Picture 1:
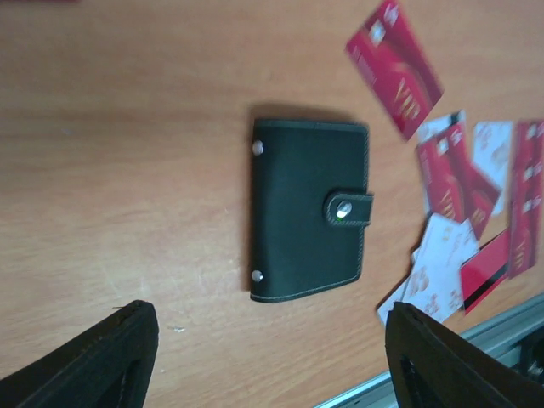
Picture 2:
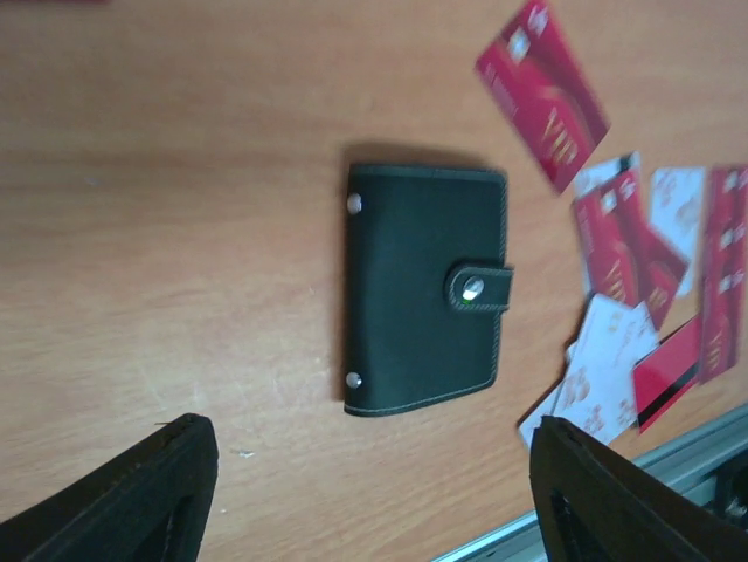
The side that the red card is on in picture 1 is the right.
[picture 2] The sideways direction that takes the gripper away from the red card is left.
